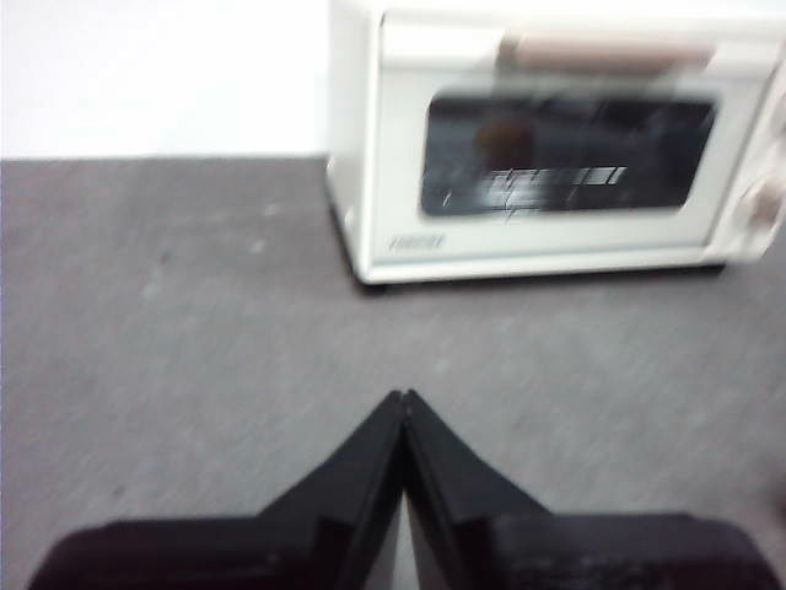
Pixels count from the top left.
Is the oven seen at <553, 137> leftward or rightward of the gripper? Right.
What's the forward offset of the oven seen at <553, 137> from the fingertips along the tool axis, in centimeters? 29.7 centimeters.
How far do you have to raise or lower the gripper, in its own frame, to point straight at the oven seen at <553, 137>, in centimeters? Up by 3.8 centimeters.
